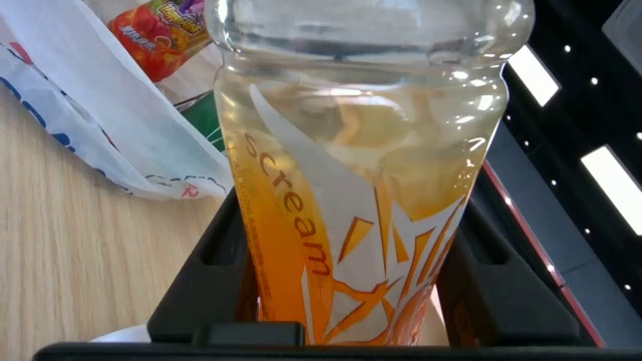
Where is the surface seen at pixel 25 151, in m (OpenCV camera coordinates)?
(-0.168, -0.016, 0.184)

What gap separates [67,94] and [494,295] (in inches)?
9.13

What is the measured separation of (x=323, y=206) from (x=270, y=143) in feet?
0.054

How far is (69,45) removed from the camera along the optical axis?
18.5 centimetres

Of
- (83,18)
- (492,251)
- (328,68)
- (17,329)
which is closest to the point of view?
(328,68)

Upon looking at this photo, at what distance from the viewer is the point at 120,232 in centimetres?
21.8

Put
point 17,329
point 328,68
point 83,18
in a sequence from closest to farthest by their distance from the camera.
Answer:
point 328,68 < point 17,329 < point 83,18

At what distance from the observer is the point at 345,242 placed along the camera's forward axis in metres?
0.070

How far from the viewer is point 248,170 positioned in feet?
0.231

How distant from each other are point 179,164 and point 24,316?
0.115m

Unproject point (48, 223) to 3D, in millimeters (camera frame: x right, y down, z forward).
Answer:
(-149, 23, 177)

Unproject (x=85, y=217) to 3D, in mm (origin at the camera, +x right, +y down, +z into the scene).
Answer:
(-145, 22, 199)

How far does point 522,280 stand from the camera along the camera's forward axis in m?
0.074

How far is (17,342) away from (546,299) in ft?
0.648

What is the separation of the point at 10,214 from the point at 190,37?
0.210m

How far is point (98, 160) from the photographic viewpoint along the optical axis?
20.7cm

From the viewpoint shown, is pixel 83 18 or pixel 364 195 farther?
pixel 83 18

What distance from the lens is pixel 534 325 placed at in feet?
0.210

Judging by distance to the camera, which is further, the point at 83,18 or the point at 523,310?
the point at 83,18

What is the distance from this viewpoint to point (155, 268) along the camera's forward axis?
0.760ft

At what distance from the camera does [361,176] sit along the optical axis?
0.213ft

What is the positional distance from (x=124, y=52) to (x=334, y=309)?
0.204 m

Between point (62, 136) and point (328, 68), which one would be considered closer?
point (328, 68)
